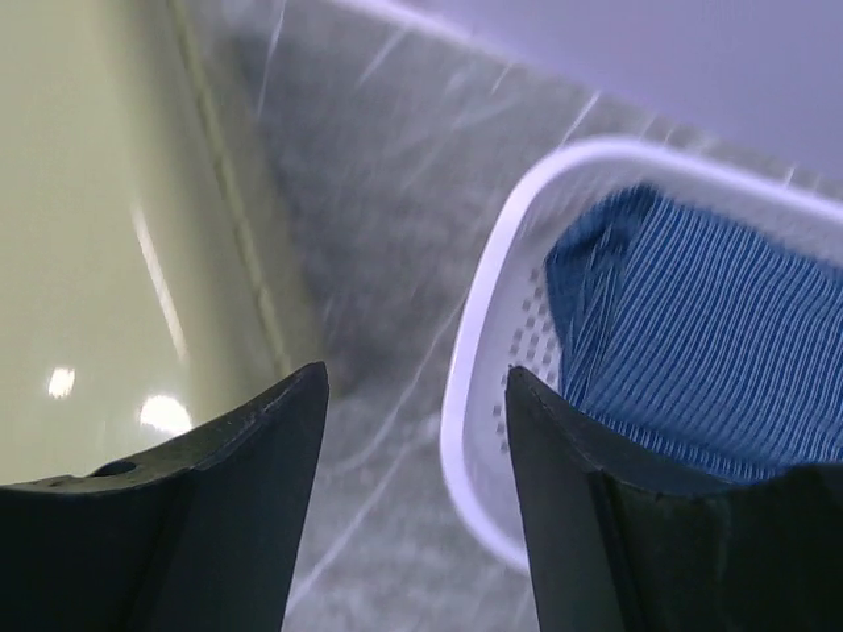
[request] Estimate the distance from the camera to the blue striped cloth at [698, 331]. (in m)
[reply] 0.309 m
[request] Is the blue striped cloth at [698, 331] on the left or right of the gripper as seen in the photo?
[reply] right
